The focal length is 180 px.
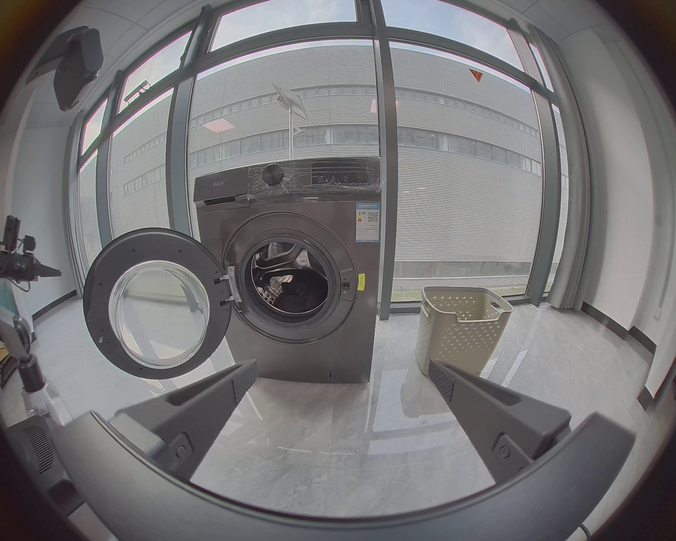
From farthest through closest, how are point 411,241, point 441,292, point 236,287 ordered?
point 411,241, point 441,292, point 236,287

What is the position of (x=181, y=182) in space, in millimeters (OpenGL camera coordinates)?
(-1139, 644, -1001)

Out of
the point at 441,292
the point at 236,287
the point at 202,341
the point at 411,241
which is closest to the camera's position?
the point at 202,341

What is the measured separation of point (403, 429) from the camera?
1.593 feet

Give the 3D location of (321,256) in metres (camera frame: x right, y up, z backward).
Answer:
(-0.047, 0.040, -0.524)

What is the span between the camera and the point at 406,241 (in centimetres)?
107.7

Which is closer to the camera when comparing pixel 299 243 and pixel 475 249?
pixel 299 243

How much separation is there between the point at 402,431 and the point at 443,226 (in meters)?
1.09

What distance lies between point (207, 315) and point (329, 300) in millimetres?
381

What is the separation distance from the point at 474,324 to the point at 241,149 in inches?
62.08

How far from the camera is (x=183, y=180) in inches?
40.05

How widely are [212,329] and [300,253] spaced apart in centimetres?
37.7

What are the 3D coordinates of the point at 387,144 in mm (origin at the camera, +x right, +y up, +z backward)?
(260, 666, -832)

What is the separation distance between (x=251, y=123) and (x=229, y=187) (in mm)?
890

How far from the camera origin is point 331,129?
3.089 ft

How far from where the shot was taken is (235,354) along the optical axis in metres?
0.66

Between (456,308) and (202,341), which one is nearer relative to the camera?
(202,341)

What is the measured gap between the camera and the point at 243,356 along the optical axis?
663 mm

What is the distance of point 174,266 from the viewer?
39.0cm

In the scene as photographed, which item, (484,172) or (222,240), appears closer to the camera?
(222,240)

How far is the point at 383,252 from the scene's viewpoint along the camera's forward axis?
103.6 centimetres

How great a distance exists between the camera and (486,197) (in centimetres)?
96.0

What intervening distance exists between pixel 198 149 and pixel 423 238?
5.535 ft
